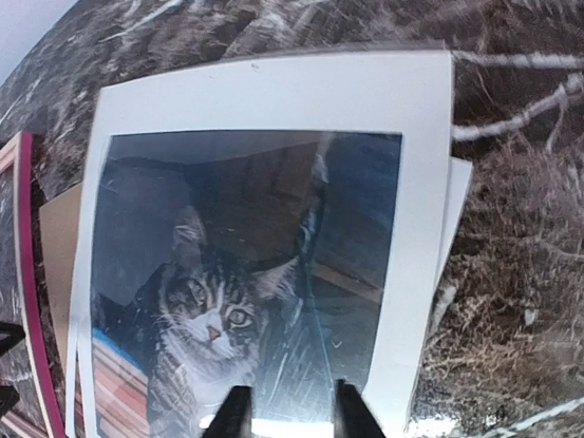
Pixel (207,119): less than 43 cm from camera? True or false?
True
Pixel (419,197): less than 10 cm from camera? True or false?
False
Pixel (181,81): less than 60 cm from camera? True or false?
True
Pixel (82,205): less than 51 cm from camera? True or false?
True
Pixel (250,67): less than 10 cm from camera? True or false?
False
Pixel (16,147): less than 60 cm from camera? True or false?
True
